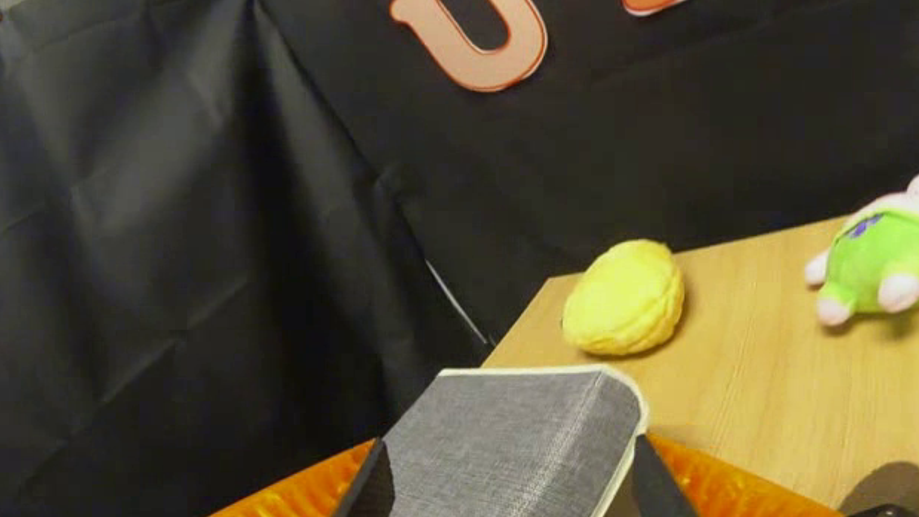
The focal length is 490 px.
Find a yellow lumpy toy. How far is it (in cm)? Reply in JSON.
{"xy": [625, 297], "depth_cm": 55.6}
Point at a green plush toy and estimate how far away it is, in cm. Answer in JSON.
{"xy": [890, 260], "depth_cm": 33.2}
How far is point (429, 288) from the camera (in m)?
1.163
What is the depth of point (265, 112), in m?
1.017
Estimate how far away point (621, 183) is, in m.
0.851
